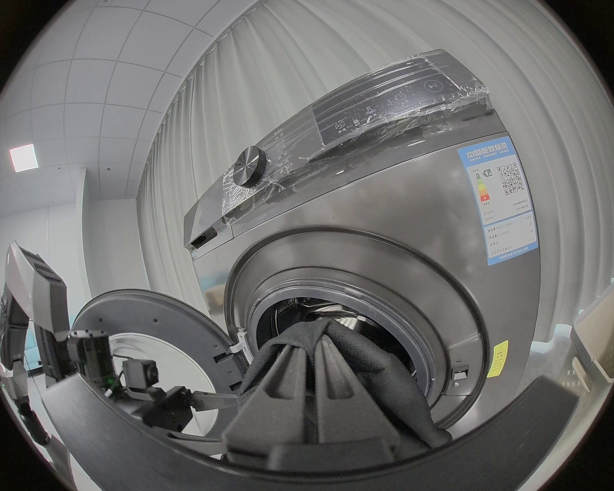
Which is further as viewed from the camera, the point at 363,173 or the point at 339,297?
the point at 339,297

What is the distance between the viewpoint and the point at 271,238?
22.4 centimetres

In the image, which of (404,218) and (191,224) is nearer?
(404,218)

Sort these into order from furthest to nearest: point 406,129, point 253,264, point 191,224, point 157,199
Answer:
point 157,199
point 191,224
point 253,264
point 406,129

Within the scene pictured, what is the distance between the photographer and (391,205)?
0.144 meters

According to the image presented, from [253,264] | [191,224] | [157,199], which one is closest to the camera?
[253,264]

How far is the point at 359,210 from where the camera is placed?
0.160 m

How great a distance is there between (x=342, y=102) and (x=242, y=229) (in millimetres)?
212

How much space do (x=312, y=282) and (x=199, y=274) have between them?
0.303 m

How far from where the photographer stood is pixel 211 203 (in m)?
0.283

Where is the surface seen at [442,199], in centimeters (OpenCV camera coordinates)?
(11.9, -4.0, 12.1)

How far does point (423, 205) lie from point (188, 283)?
176.8cm

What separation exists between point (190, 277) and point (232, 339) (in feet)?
4.208

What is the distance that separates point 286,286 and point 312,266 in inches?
1.94

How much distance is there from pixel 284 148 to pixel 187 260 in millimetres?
1492

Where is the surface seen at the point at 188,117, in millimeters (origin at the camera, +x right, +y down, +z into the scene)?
(-1033, -1122, 1053)

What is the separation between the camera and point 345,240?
6.98 inches

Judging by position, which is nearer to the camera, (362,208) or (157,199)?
(362,208)

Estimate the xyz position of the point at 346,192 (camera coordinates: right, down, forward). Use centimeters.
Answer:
(4.0, -5.3, 16.2)

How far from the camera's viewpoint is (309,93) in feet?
1.966

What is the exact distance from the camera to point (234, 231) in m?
0.254

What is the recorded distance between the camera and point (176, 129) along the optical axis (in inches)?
47.99

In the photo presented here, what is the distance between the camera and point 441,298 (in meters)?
0.136
